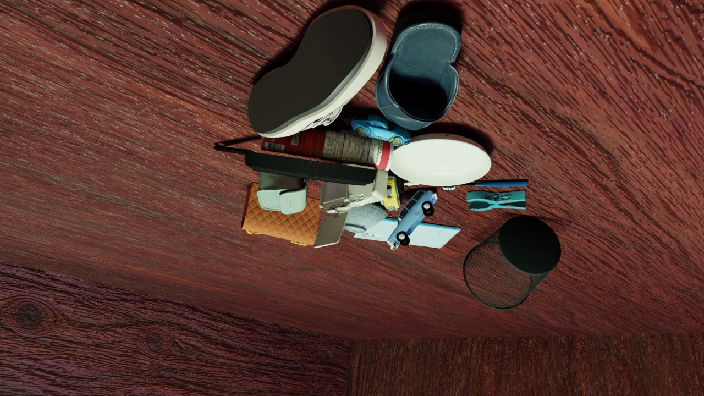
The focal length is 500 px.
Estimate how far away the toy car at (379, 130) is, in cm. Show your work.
Edges: (349, 120), (410, 138)
Physical size ≈ 10.4 cm
Apparent size = √((410 - 349)² + (138 - 120)²) = 64 px
Distance = focal length × physical size / apparent size = 500 × 10.4 / 64 = 81.2 cm
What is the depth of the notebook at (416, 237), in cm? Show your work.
Edges: (355, 233), (445, 244)
Physical size ≈ 24.3 cm
Apparent size = √((445 - 355)² + (244 - 233)²) = 91 px
Distance = focal length × physical size / apparent size = 500 × 24.3 / 91 = 133.5 cm
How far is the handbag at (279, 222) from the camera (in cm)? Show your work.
Edges: (244, 208), (319, 225)
Physical size ≈ 18.0 cm
Apparent size = √((319 - 244)² + (225 - 208)²) = 77 px
Distance = focal length × physical size / apparent size = 500 × 18.0 / 77 = 116.9 cm
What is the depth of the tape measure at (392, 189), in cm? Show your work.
Edges: (397, 175), (388, 210)
Physical size ≈ 7.1 cm
Apparent size = √((397 - 388)² + (210 - 175)²) = 36 px
Distance = focal length × physical size / apparent size = 500 × 7.1 / 36 = 98.6 cm
